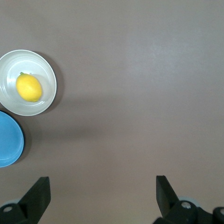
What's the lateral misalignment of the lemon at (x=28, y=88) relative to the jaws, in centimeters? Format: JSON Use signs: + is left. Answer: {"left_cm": 23}
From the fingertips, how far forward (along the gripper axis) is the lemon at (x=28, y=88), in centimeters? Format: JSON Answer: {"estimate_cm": 36}
